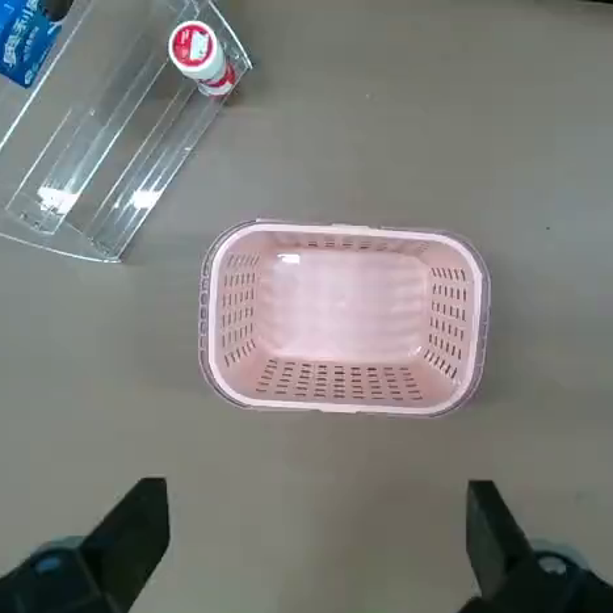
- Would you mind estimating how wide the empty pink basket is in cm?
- About 19.8 centimetres
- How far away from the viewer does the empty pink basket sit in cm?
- About 55.4 centimetres
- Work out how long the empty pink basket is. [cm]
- About 30.0 centimetres
